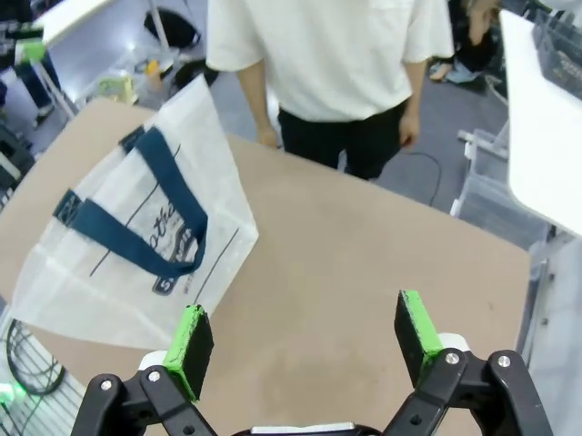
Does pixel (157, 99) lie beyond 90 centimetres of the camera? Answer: yes
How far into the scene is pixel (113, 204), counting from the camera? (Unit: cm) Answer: 32.6 centimetres
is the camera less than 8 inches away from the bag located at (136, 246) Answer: no
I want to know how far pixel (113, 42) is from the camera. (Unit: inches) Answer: 107.6 inches
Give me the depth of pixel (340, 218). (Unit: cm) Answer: 59.1 centimetres
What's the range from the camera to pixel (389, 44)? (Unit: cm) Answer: 56.8 centimetres
